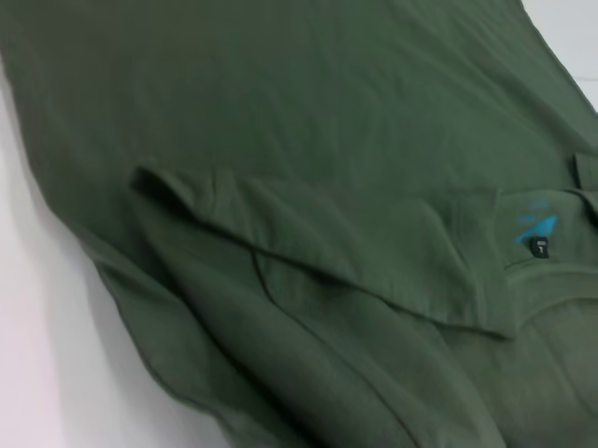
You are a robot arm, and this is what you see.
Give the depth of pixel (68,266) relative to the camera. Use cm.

21.6 cm

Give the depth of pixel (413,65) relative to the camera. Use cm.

41.1 cm

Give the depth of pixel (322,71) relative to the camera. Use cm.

35.5 cm

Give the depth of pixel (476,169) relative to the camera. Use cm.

37.7 cm

